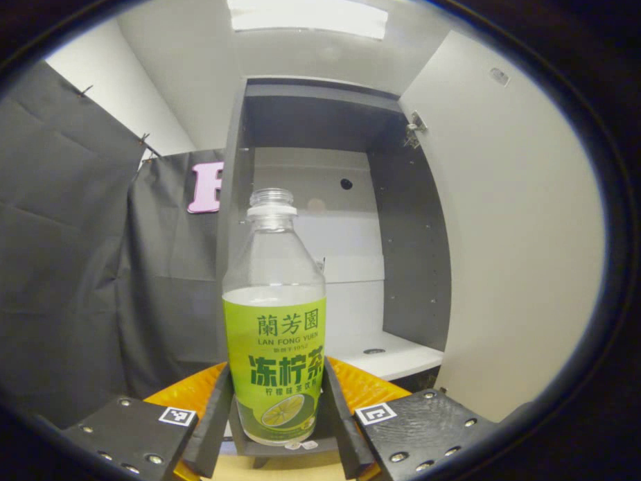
- range to point (x=108, y=311): 52.5cm
- depth of point (x=160, y=168): 91.2cm
- farther target (point (x=136, y=148), point (x=145, y=275)): point (x=136, y=148)
- depth at point (x=369, y=136): 54.9cm
- point (x=346, y=178) observed depth: 64.4cm
- camera-to-point (x=153, y=224) distance: 78.3cm
